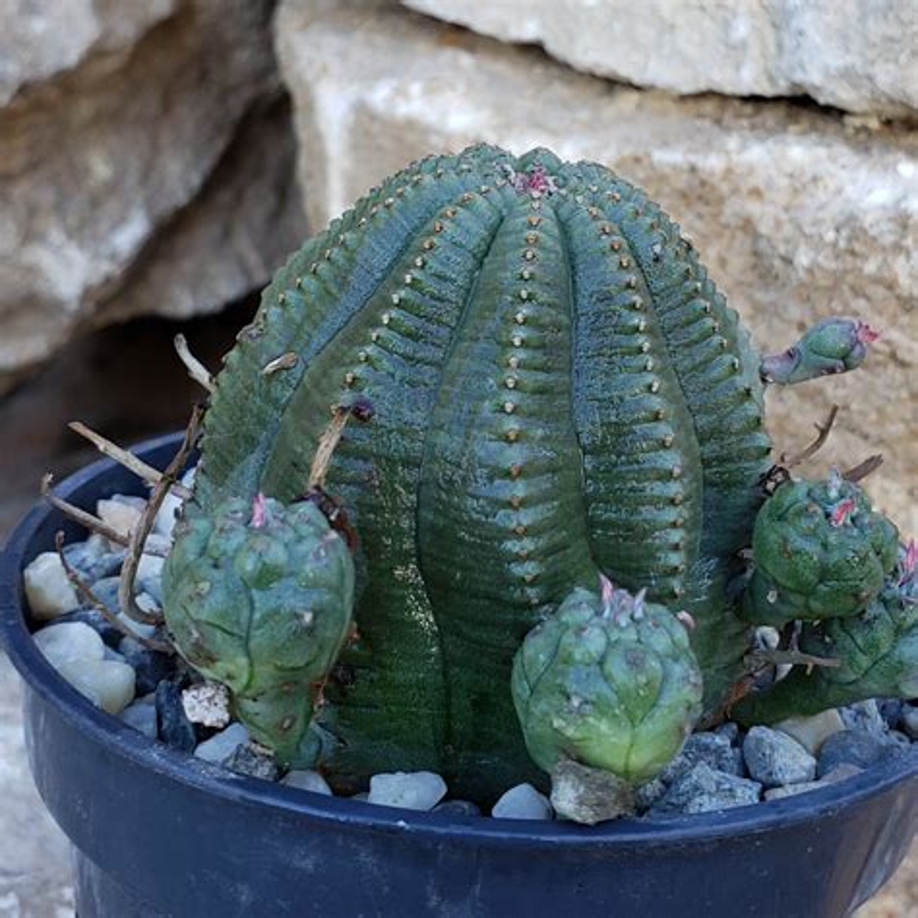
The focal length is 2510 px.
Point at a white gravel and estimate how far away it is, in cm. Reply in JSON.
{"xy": [407, 789], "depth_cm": 34.8}
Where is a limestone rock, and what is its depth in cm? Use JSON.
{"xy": [589, 795], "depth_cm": 31.9}
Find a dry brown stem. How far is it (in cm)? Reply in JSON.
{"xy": [150, 520], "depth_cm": 35.8}
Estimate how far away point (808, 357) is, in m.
0.368
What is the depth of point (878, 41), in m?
0.477
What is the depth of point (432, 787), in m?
0.350
